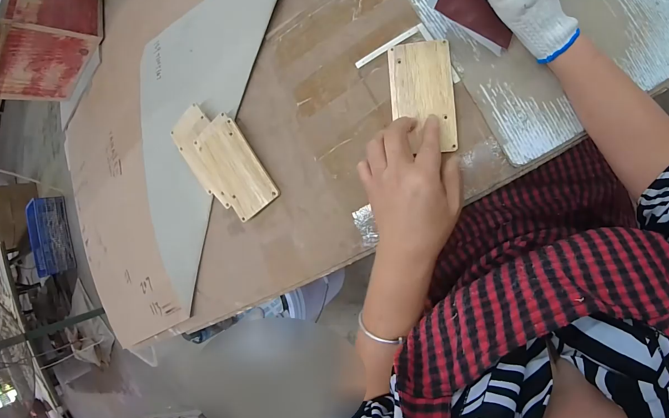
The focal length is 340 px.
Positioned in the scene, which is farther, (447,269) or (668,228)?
(447,269)

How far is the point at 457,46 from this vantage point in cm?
30.8

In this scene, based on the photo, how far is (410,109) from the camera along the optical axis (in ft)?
1.088

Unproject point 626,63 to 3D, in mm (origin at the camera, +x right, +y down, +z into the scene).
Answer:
(298, -150, 233)

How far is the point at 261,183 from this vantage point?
0.410 metres

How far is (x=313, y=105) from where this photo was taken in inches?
15.15

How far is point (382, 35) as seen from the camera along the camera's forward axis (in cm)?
34.6

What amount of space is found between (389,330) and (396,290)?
4.3cm

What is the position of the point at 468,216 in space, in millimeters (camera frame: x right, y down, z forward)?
(195, 12, 473)

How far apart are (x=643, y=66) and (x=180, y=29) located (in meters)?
0.646

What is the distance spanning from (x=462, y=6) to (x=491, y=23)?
0.110 feet

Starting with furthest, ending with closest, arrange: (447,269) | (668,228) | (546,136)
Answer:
(447,269)
(546,136)
(668,228)

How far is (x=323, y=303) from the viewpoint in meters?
0.978

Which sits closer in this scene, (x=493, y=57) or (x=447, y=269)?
(x=493, y=57)

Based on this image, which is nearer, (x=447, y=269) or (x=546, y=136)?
(x=546, y=136)

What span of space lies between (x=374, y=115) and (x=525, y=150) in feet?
0.537

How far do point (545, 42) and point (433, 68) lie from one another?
12.0 cm

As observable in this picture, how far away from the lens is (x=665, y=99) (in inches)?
28.02

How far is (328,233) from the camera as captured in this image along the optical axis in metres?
0.396

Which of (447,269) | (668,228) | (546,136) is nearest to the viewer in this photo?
(668,228)

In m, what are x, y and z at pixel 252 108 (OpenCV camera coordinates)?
(-0.109, -0.127, 0.420)

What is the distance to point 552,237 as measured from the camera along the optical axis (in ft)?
1.112

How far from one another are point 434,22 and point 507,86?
0.343 feet
